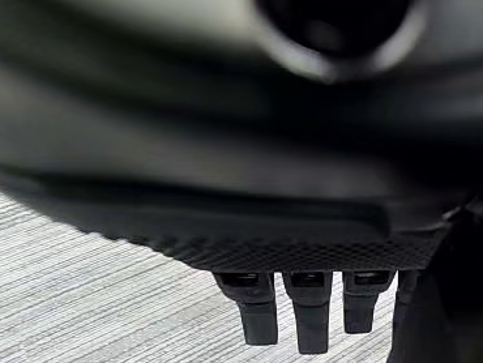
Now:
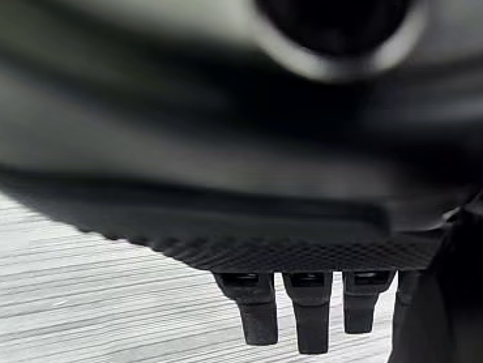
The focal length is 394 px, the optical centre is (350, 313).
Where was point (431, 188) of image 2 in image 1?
on the gripper
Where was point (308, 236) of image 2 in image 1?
on the gripper
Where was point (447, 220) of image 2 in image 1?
on the gripper
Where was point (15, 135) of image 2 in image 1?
on the gripper
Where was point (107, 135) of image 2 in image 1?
on the gripper
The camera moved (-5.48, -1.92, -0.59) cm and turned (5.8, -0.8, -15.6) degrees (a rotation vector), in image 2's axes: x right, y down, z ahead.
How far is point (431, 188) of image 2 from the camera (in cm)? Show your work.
In image 1: it moves with the camera, so can't triangulate
Estimated depth ≈ 5.6 cm
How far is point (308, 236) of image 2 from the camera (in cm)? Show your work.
In image 1: it moves with the camera, so can't triangulate
Estimated depth ≈ 7.1 cm
